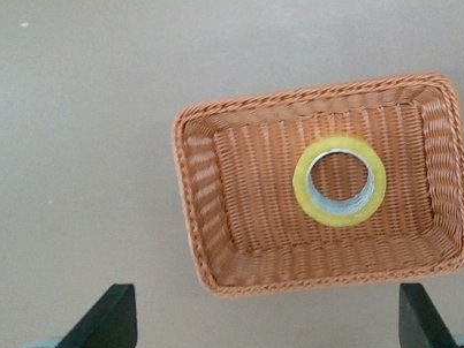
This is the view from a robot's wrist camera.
The estimated width of the tape is 4.5 inches.
The tape has a depth from the camera of 22.0 inches.
Straight-line distance, the tape @ (333, 212) to the brown basket @ (256, 246): 4.8 inches.
